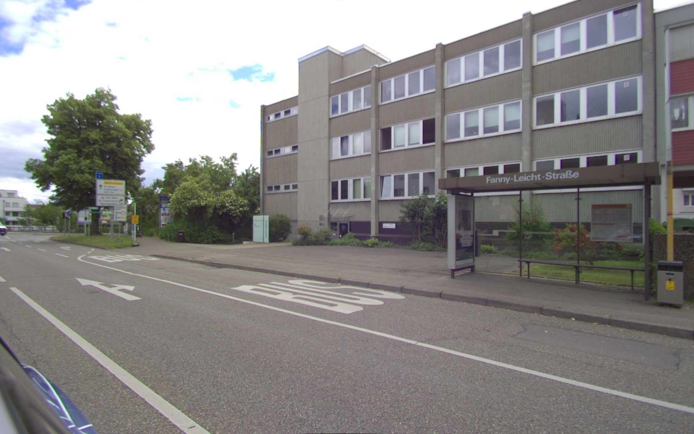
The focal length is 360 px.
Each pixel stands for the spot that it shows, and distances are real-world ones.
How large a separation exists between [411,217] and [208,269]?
11456 millimetres

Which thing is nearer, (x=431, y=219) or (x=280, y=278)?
(x=280, y=278)

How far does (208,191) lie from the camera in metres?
29.6

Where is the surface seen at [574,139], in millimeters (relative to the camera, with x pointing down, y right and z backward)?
(-3595, 11256, -17417)

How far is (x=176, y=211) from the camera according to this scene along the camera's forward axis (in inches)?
1127

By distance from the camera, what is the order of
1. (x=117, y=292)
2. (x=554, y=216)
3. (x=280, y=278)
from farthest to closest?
1. (x=554, y=216)
2. (x=280, y=278)
3. (x=117, y=292)

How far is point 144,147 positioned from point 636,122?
42.3 m

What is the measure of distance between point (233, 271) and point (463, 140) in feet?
49.1

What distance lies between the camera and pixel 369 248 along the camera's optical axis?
70.9ft

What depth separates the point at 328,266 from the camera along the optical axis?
1301 cm

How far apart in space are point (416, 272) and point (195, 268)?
9588 mm

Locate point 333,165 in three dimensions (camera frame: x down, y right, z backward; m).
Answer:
(-3.77, -0.67, -28.10)

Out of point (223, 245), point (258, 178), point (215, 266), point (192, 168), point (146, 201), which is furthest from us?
point (146, 201)

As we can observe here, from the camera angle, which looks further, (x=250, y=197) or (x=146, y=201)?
(x=146, y=201)

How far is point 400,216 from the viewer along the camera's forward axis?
21.6 metres

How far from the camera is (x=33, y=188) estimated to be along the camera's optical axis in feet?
116

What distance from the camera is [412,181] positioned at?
28.4 metres

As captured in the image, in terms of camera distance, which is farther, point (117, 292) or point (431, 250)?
point (431, 250)

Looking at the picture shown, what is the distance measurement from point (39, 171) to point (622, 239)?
43.2 meters

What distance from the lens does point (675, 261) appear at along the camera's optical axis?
634 centimetres

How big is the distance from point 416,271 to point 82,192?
33.1m

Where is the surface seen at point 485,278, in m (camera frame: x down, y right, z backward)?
(1.67, 3.97, -9.92)

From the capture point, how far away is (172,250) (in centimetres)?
2454
